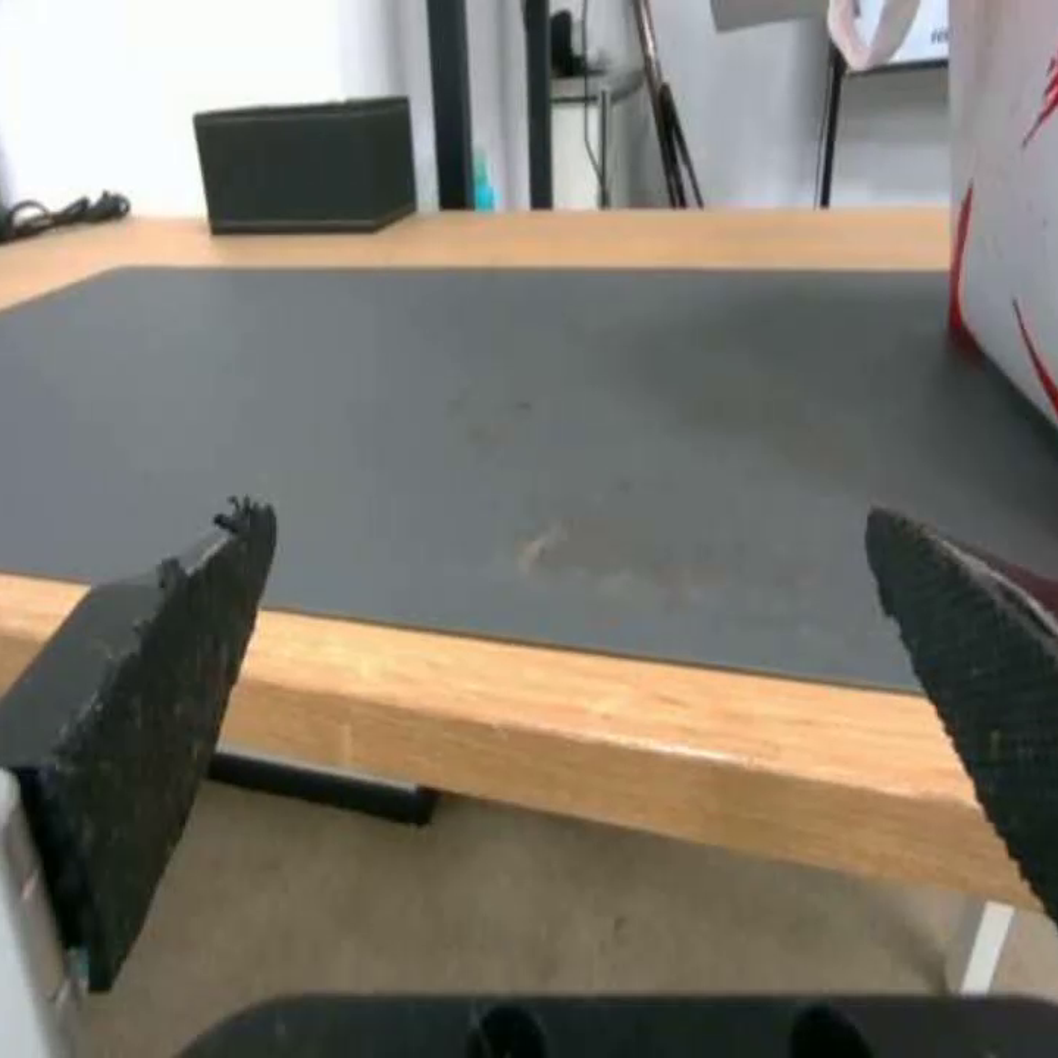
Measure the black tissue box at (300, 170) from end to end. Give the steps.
True size ≈ 22.1 cm
Edges: (204, 177), (412, 162)
Size in the image = √((412 − 204)² + (177 − 162)²) = 209 px
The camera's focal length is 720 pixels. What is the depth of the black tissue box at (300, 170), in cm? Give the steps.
Distance from the camera = focal length × true size ÷ size in the image = 720 × 22.1 ÷ 209 = 76.1 cm
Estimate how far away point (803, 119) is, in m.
2.73
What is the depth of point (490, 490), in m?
0.32
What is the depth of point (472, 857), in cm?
118.5
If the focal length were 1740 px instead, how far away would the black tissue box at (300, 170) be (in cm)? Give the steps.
Distance from the camera = focal length × true size ÷ size in the image = 1740 × 22.1 ÷ 209 = 184.0 cm
